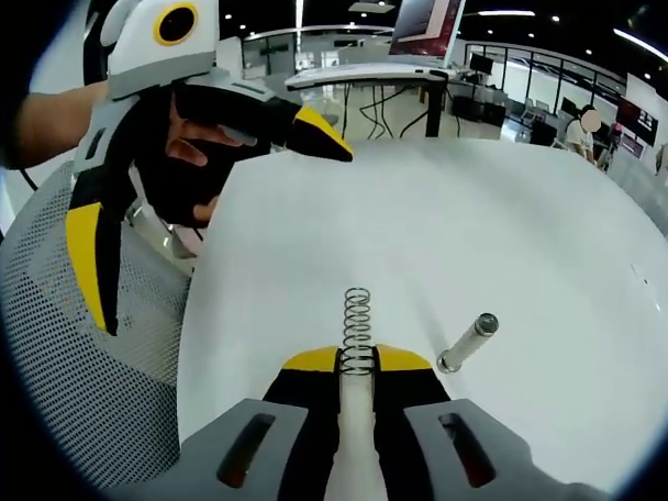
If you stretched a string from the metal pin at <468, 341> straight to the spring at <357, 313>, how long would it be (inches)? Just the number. 3.2
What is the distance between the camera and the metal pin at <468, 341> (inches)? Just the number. 3.7
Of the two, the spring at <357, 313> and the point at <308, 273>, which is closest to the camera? spring at <357, 313>
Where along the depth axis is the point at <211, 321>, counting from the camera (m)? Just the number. 0.162
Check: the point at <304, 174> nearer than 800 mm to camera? yes
